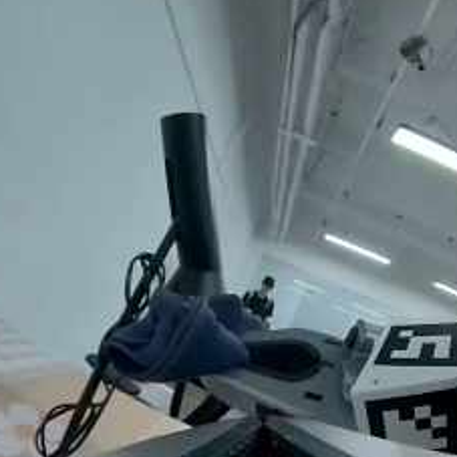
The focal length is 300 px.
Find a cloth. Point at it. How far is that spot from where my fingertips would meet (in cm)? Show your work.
Where the fingertips would meet: at (280, 406), depth ≈ 11.0 cm
Cloth: at (188, 337), depth ≈ 20.6 cm
Forward = object depth - fingertip depth = 20.6 - 11.0 = 9.6 cm
Right of the fingertips ≈ -5.7 cm
Down from the fingertips ≈ -0.4 cm
Total distance = √(forward² + right² + down²) = √(9.6² + (-5.7)² + (-0.4)²) = 11.2 cm
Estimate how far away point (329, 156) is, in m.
4.146
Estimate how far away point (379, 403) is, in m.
0.147
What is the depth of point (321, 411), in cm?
17.9
